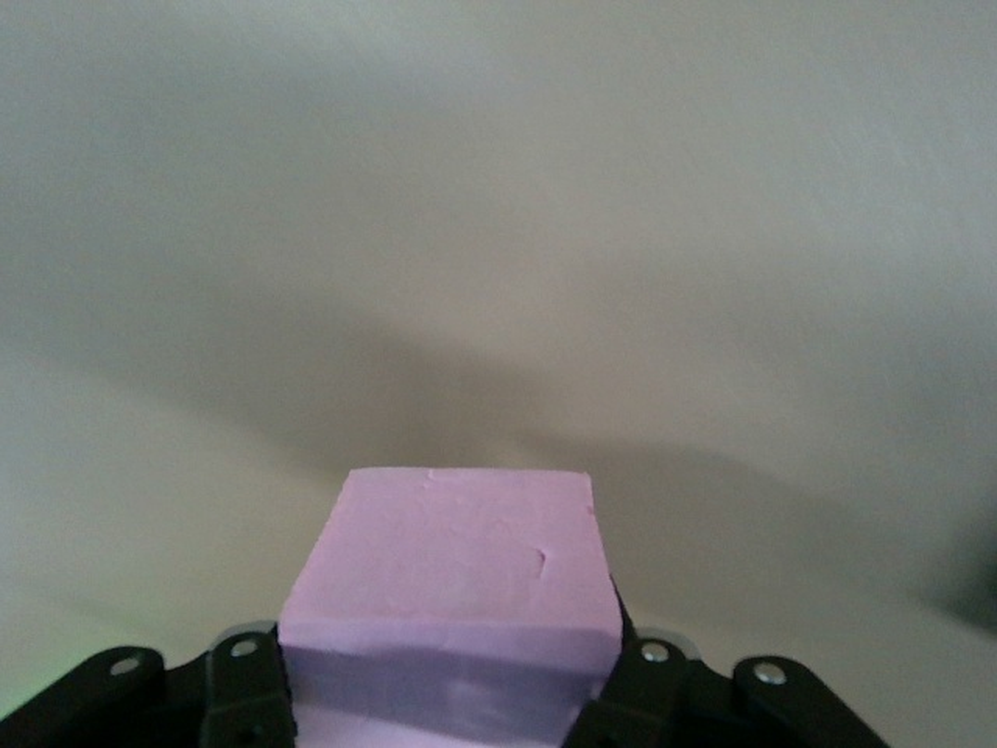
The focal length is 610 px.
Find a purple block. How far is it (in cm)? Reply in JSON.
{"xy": [452, 614], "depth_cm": 10.6}
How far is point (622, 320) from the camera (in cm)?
21.7
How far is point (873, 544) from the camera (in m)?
0.233
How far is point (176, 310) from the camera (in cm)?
24.5
